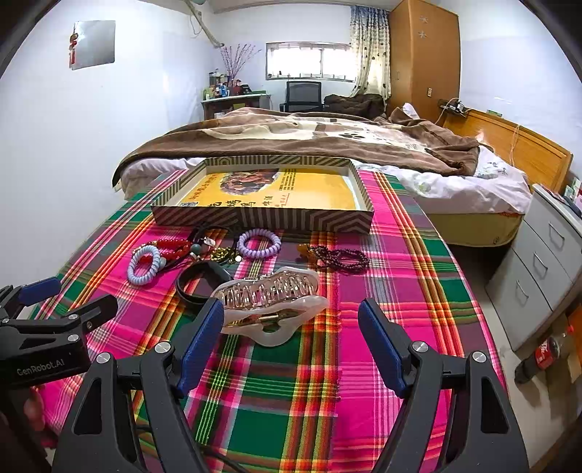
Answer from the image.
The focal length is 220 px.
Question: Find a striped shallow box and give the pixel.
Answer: (269, 218)

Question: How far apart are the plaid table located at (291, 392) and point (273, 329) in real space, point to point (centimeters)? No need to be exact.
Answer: Estimated: 5 cm.

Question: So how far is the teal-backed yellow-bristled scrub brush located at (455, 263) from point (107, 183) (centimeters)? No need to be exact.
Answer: I can't see the teal-backed yellow-bristled scrub brush here.

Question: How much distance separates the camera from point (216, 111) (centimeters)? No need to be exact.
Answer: 231 cm or so.

